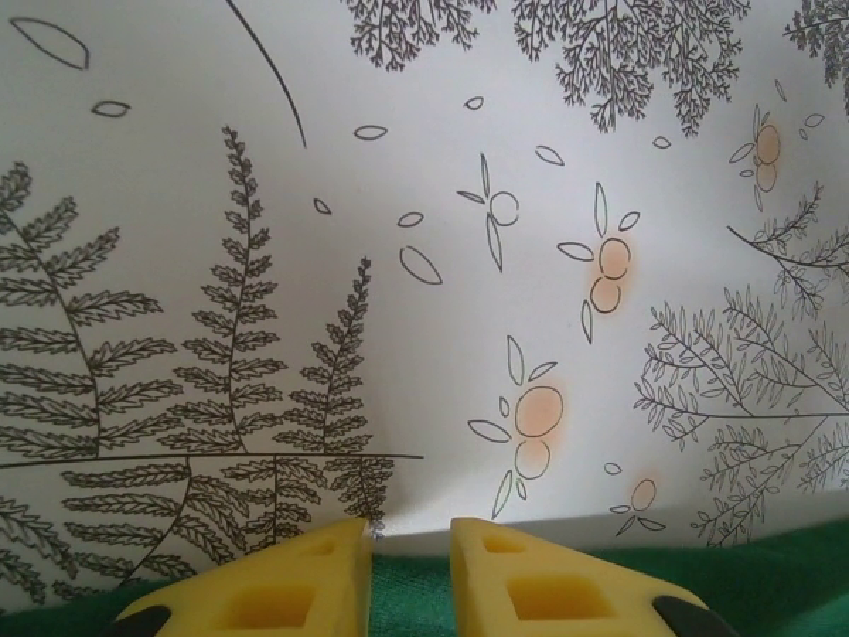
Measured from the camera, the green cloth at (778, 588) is 152 mm away.
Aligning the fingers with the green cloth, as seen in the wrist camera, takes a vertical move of 56 mm down.
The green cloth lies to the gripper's right.
